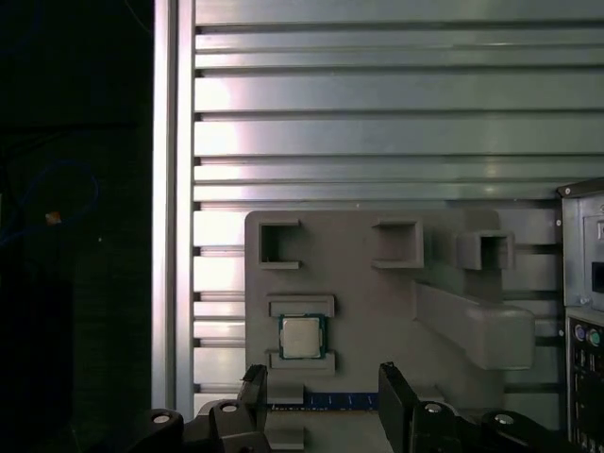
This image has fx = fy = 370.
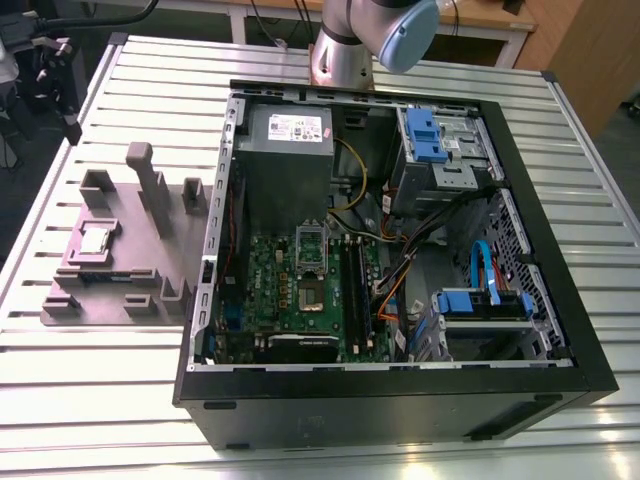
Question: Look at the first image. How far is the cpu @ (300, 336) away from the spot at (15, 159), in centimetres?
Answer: The Euclidean distance from the cpu @ (300, 336) to the spot at (15, 159) measures 134.8 centimetres.

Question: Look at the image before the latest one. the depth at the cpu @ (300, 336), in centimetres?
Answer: Measured from the camera, the cpu @ (300, 336) is 30.3 centimetres away.

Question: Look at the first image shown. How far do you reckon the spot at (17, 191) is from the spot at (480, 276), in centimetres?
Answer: Between the spot at (17, 191) and the spot at (480, 276), the distance is 141.6 centimetres.

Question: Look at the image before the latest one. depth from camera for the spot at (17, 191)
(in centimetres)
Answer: The depth of the spot at (17, 191) is 120.9 centimetres.

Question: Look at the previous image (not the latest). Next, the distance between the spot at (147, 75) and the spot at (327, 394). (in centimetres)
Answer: The real-world distance between the spot at (147, 75) and the spot at (327, 394) is approximately 122.6 centimetres.

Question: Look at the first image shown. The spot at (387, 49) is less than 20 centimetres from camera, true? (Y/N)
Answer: N.

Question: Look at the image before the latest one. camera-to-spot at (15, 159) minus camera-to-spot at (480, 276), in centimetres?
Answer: Behind the spot at (480, 276), at a greater camera distance, sits the spot at (15, 159), by 89.7 centimetres.

